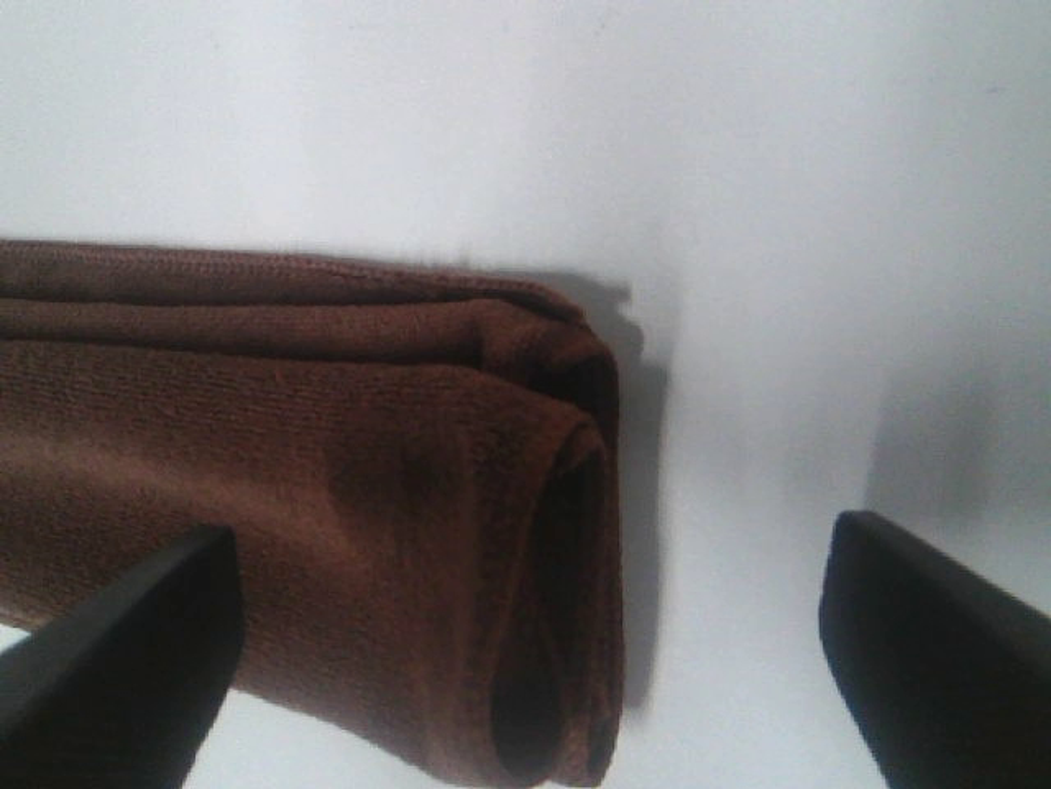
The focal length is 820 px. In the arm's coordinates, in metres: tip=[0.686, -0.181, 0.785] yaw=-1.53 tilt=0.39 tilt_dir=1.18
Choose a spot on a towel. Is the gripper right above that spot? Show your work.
Towel: pixel (253, 382)
Where the gripper would land: (582, 506)
Gap right in the picture ≈ -0.069 m
Gap up in the picture ≈ 0.017 m
Picture right, in the arm's axes = (cos(yaw), sin(yaw)) = (cos(-1.53), sin(-1.53)) = (0.041, -0.999)
Picture up, in the arm's axes = (-sin(yaw), cos(yaw)) = (0.999, 0.041)
Move = gap right × picture right + gap up × picture up = -0.069 × (0.041, -0.999) + 0.017 × (0.999, 0.041) = (0.014, 0.070) m
Goal = tip + move = (0.686, -0.181) + (0.014, 0.070) = (0.700, -0.111) m
Length of the move = √(0.014² + 0.070²) = 0.071 m
Lined up (within 0.02 m)? 0.071 ≥ 0.02, so no
